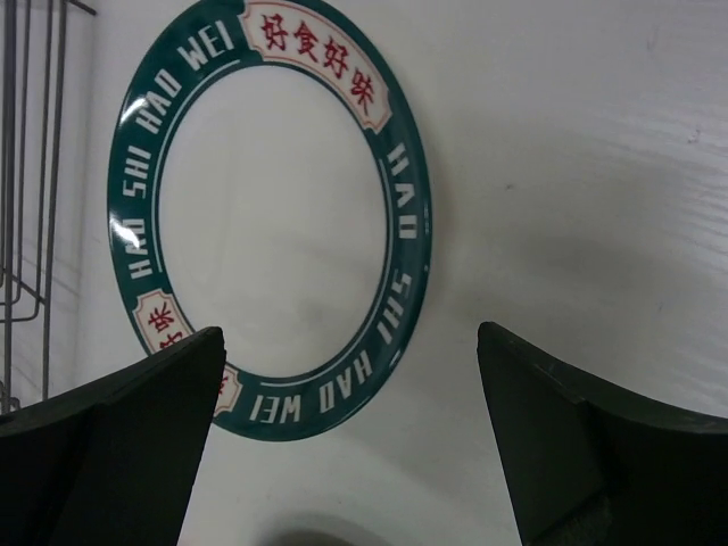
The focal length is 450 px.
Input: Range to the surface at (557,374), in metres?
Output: 0.10 metres.
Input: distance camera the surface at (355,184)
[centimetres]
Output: 19 centimetres.
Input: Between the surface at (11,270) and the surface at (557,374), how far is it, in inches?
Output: 18 inches.
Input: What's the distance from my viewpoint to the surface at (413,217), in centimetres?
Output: 16 centimetres.
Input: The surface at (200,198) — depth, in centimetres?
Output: 25 centimetres.
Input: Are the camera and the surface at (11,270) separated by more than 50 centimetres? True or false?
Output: False.
